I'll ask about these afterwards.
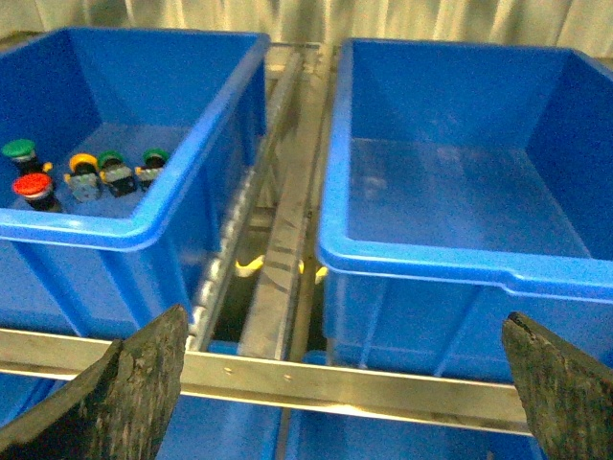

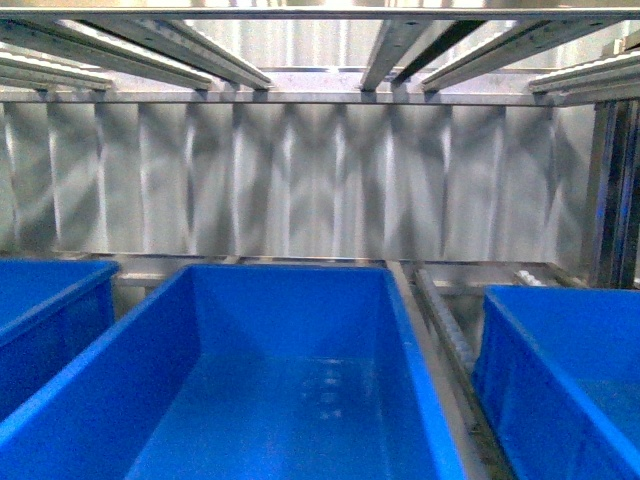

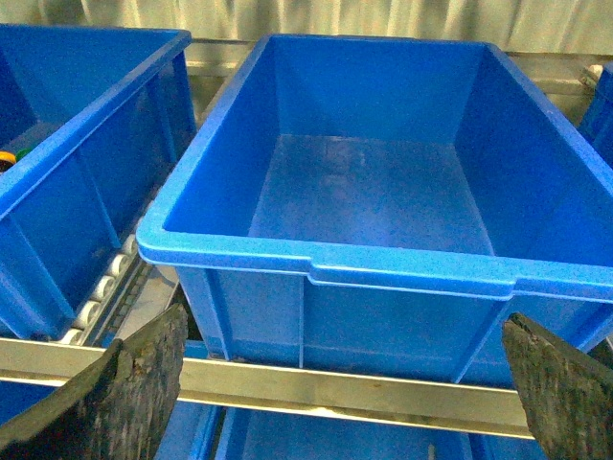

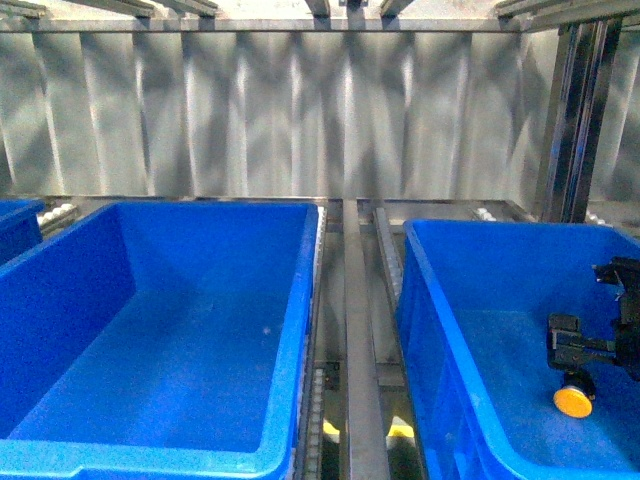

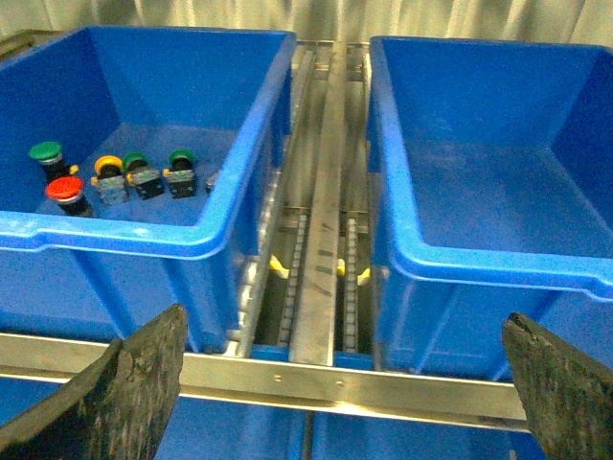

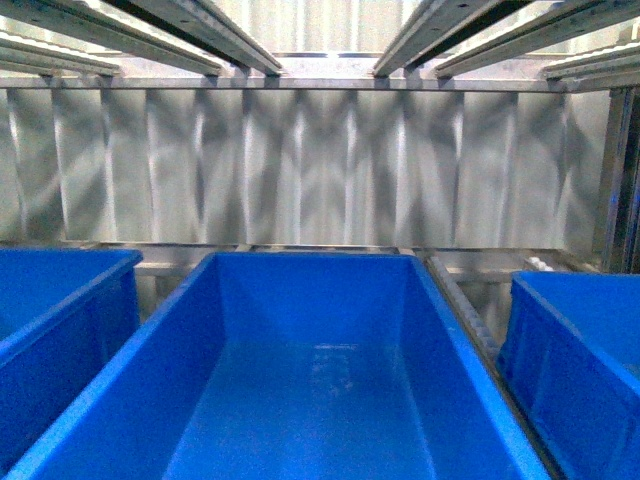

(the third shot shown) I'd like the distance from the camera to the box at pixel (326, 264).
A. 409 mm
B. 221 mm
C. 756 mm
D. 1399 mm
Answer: B
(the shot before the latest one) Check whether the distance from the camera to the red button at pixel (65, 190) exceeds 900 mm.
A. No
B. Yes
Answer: A
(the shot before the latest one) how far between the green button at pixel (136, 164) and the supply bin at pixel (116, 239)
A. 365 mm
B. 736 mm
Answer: A
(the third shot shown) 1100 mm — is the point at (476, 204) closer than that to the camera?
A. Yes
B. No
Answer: A
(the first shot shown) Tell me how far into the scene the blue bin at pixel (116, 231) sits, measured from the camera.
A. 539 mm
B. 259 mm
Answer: B
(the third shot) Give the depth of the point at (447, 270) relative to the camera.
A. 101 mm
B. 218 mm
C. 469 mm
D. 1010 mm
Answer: B
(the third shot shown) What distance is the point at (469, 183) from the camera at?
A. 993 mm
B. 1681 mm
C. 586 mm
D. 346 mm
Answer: C
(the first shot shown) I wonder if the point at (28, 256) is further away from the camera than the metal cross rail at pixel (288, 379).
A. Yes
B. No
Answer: B
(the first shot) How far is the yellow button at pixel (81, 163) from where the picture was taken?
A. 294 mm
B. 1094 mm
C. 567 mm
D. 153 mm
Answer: C
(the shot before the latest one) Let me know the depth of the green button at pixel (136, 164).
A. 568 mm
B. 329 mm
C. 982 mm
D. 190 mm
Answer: A
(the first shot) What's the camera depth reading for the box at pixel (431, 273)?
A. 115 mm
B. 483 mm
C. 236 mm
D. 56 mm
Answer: C
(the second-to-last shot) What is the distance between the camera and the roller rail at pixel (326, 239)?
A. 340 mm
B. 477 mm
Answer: B
